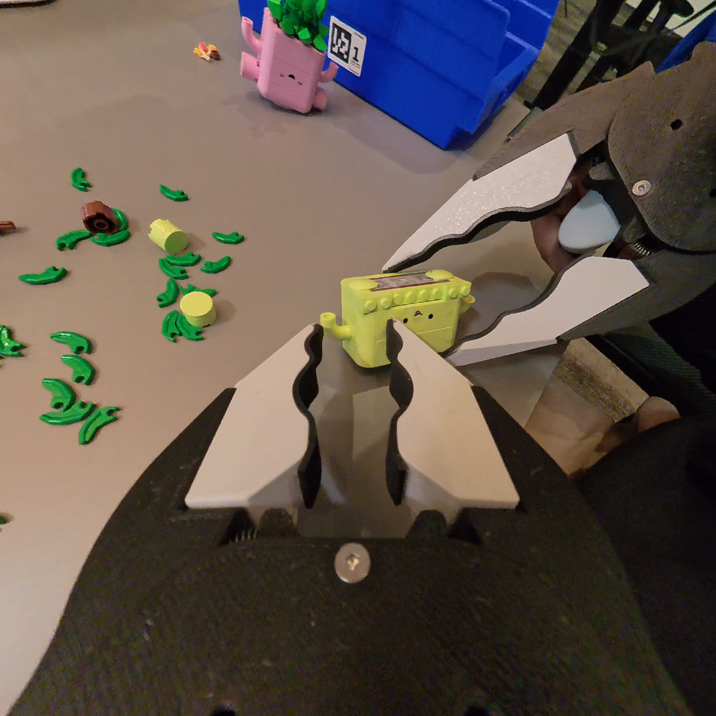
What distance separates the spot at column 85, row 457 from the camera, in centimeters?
13.3 cm.

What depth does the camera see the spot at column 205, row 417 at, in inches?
3.3 in.

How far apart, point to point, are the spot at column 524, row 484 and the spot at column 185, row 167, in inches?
11.0 in.

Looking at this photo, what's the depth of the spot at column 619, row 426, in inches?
11.0 in.

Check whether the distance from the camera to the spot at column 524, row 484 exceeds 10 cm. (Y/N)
N.

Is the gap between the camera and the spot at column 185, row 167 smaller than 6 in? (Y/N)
N.

